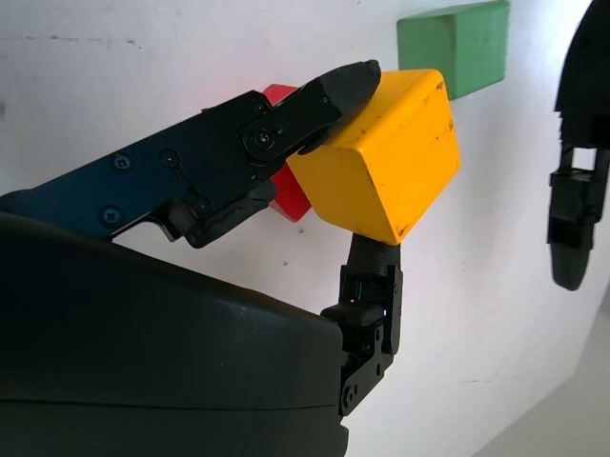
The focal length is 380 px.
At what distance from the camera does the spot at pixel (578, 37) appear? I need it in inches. Roughly 6.9 inches.
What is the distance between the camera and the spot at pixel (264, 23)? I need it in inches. Roughly 7.6 inches.
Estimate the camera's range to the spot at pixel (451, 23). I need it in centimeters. Roughly 20.7 centimeters.
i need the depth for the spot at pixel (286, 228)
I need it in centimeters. Roughly 24.7 centimeters.
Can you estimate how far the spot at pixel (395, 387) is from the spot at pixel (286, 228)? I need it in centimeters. Roughly 25.0 centimeters.
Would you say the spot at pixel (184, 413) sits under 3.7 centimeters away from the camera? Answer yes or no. No.
